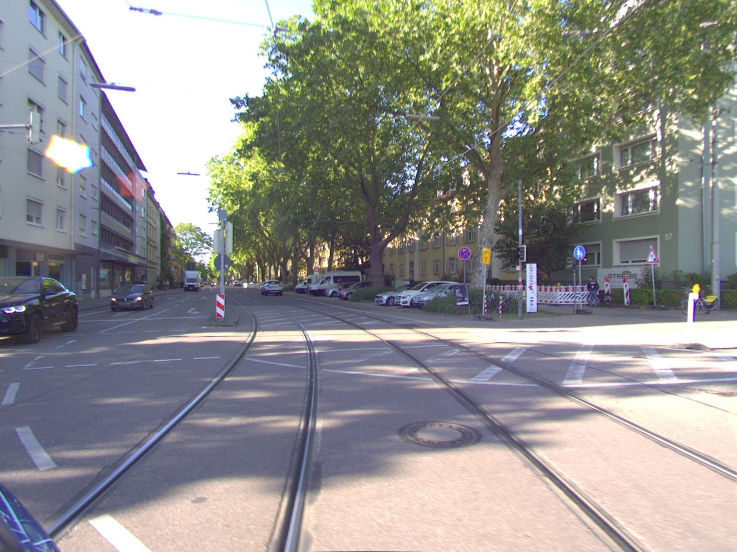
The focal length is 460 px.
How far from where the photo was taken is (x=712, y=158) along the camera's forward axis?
2397 cm

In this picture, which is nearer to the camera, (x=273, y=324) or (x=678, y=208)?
(x=273, y=324)

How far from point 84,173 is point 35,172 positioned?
27.8ft

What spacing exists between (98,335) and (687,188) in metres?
28.0

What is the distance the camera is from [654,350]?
32.6 ft

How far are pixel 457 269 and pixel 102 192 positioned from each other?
33.9 meters

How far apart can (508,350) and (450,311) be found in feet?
37.8

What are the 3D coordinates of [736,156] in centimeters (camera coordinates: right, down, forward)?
(1906, -605, 2375)

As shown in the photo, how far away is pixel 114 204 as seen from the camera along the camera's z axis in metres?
45.5

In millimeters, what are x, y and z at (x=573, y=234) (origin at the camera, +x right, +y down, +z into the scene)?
(12838, -2502, 28786)

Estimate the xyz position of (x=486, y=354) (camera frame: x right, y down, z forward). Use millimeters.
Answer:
(2463, 1596, 9570)

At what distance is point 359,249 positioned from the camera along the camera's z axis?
231 feet

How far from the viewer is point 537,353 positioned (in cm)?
956

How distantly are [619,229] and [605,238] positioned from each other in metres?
1.19

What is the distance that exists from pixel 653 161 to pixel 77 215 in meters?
37.1

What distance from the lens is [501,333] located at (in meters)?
13.7

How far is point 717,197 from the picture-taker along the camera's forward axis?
20870 millimetres

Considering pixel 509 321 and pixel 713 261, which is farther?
pixel 713 261

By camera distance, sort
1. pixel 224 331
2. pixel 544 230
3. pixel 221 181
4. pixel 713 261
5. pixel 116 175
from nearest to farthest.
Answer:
1. pixel 224 331
2. pixel 713 261
3. pixel 544 230
4. pixel 116 175
5. pixel 221 181

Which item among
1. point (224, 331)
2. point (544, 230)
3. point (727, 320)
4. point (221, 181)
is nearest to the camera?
point (224, 331)

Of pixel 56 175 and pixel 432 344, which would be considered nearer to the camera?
pixel 432 344

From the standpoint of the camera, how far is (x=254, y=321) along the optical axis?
62.6 feet

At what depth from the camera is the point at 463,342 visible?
38.6 ft
